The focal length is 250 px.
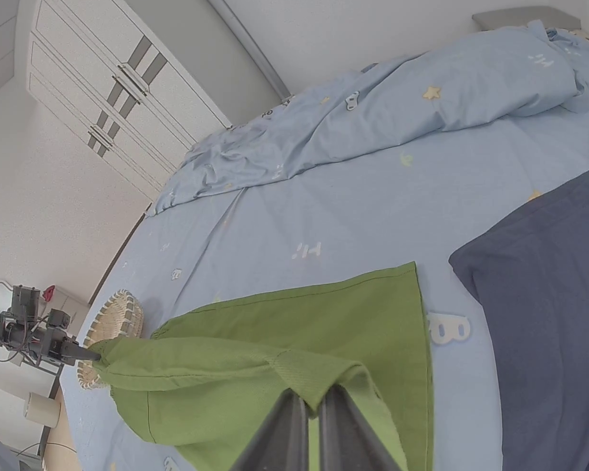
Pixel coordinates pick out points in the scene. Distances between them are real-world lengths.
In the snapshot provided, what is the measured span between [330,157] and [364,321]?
14.31 inches

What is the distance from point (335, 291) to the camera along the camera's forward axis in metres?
0.309

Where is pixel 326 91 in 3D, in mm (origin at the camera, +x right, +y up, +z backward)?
(85, 401, -639)

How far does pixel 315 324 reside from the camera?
0.944 ft

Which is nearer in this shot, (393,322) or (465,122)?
(393,322)

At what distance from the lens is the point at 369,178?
0.418 metres

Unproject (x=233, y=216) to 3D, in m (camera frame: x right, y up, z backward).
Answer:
(-0.151, 0.049, -0.613)

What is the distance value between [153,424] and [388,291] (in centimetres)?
32.1

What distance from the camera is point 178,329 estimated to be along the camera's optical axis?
0.434m

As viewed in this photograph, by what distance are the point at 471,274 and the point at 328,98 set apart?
0.550 meters

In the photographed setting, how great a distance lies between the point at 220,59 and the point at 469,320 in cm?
155.8

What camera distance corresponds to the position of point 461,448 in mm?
133

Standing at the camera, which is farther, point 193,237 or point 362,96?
point 193,237

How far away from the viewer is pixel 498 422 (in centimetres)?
13.0

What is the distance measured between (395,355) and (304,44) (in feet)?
5.199

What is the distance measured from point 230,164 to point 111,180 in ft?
7.583

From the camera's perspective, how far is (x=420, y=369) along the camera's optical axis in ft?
0.628

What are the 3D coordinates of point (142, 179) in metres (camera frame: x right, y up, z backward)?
(-1.368, 0.530, -2.036)

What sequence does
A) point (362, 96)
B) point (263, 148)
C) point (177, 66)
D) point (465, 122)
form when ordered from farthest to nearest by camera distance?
point (177, 66) → point (263, 148) → point (362, 96) → point (465, 122)

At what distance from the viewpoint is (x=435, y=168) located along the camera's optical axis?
0.347 metres

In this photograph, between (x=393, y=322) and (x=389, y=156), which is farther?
(x=389, y=156)

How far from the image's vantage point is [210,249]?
579 mm

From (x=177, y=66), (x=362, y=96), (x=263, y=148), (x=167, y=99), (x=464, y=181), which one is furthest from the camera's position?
(x=167, y=99)
